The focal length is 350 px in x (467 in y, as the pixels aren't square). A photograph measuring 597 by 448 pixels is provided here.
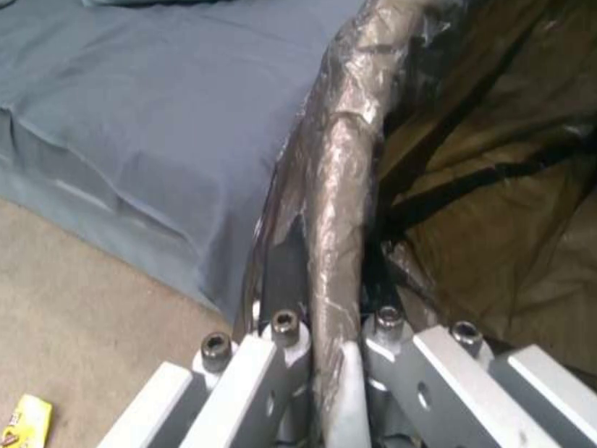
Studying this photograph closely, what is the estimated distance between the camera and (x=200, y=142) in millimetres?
493

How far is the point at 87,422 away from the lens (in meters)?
0.588

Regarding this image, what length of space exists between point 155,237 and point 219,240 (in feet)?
0.808

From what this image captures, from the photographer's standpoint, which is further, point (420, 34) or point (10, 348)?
point (10, 348)

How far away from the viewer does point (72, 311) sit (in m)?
0.729

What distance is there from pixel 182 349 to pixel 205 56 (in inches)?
16.41

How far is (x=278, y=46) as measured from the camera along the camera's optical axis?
69.1cm

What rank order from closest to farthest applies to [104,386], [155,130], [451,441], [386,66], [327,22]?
[451,441], [386,66], [155,130], [104,386], [327,22]

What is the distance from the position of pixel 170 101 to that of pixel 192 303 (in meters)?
0.310

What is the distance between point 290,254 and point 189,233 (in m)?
0.379

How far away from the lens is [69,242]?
85.3cm

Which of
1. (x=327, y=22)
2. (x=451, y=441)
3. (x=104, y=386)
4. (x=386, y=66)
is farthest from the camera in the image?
(x=327, y=22)

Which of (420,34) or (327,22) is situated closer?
(420,34)

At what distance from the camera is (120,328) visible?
69.9 centimetres

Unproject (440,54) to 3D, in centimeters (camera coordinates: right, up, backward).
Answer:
(5.1, 4.6, -13.2)

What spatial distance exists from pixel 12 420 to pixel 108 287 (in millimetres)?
245

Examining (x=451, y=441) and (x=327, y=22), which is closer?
(x=451, y=441)

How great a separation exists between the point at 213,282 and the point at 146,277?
0.381 metres

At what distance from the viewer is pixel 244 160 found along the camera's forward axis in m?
0.471

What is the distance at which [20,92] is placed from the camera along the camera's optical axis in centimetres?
63.0

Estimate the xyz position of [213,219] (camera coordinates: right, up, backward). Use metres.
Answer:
(-0.109, 0.004, -0.454)

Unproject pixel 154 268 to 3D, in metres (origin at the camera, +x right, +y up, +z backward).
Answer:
(-0.298, -0.068, -0.730)

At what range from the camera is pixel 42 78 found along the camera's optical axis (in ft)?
2.166
